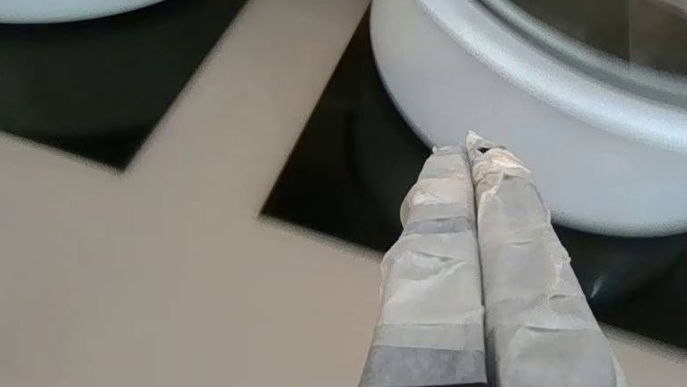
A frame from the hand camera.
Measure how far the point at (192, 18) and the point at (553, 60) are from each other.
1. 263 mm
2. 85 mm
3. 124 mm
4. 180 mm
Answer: 1. 263 mm
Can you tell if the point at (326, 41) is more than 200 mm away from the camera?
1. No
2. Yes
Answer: 2. Yes
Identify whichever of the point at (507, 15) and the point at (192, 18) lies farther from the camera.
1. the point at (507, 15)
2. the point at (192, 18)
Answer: 2. the point at (192, 18)
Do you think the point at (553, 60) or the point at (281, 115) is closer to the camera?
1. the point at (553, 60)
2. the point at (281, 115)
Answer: 1. the point at (553, 60)
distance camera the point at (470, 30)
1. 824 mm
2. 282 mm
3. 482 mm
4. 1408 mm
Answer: 2. 282 mm
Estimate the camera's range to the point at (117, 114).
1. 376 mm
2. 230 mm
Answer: 1. 376 mm
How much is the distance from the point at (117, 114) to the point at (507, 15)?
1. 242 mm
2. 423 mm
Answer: 1. 242 mm
